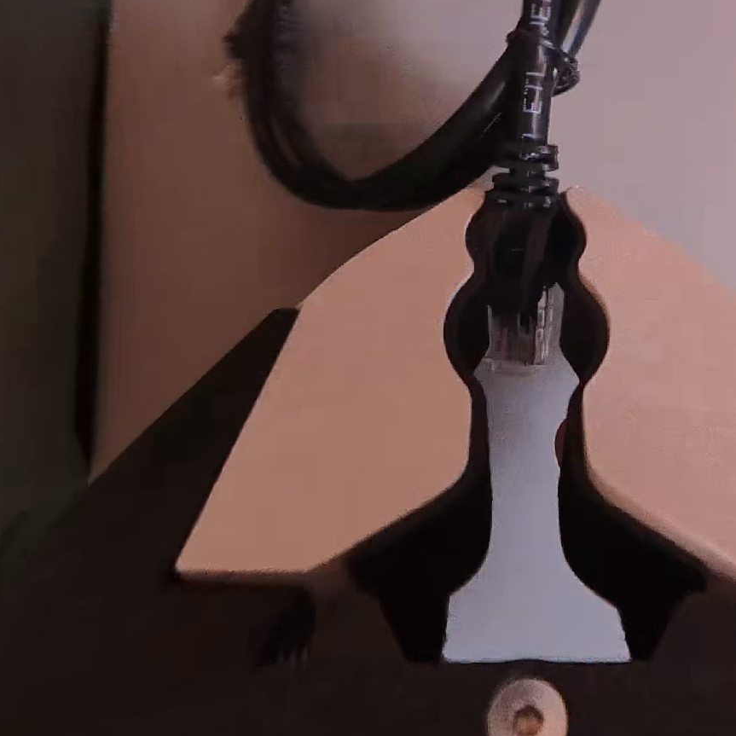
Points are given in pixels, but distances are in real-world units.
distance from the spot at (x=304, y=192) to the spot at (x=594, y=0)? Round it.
Straight line: 0.09 m.
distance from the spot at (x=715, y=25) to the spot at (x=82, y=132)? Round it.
Straight line: 0.20 m.
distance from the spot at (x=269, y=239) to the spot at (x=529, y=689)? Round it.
Straight line: 0.18 m.
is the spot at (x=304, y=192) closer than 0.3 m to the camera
yes
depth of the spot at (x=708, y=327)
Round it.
The depth is 0.08 m.
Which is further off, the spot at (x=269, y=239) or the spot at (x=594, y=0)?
The spot at (x=269, y=239) is farther.
